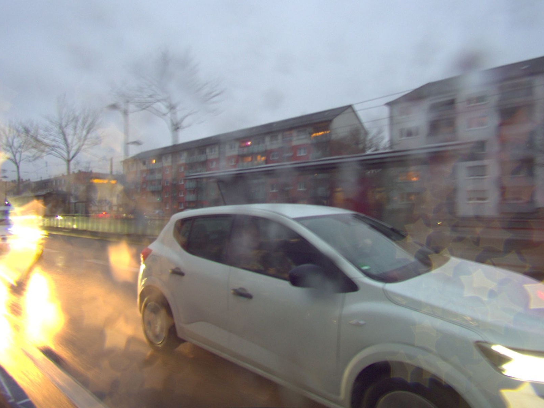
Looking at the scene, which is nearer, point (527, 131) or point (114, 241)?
point (114, 241)

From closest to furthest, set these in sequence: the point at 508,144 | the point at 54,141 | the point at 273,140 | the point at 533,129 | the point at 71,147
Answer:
the point at 54,141 < the point at 71,147 < the point at 533,129 < the point at 508,144 < the point at 273,140

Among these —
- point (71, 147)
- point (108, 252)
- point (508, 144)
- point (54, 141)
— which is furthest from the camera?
point (508, 144)

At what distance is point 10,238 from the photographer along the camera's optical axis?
10.8 metres

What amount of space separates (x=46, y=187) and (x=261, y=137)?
3703 centimetres

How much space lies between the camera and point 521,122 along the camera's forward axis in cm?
3473

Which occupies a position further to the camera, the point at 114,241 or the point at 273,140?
the point at 273,140

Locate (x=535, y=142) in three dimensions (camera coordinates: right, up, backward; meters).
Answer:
(27.09, 6.10, -35.47)

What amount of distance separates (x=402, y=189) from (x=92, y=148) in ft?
77.7

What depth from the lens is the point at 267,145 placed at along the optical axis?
57.3m

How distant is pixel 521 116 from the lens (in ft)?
119

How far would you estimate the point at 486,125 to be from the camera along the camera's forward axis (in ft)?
122

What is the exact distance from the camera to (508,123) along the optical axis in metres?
35.6

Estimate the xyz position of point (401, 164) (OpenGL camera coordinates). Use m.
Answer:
(2.97, 0.88, -7.87)

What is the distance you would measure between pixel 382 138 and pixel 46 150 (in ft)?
112

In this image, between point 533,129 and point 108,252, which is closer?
point 108,252

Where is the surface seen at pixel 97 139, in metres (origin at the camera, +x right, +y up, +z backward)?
(-12.62, 4.54, -24.21)

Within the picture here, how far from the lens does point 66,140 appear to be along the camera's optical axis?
23207 mm

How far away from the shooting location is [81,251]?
12.1 meters

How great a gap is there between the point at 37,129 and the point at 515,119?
43.7 meters

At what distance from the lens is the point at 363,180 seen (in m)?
8.69

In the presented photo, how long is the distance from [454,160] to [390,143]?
37.5 m

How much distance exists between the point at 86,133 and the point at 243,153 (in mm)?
37957
